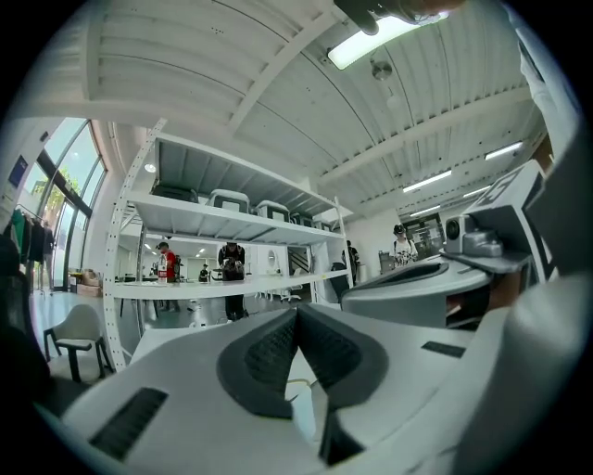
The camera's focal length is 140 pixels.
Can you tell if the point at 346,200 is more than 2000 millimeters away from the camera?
Yes
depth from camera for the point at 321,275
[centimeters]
119.1 centimeters
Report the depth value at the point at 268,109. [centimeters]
136.3 centimeters
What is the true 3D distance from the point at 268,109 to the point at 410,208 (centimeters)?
593.7 centimeters
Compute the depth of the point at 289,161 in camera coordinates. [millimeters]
2251 millimeters
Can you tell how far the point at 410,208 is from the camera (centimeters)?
461.8 centimeters
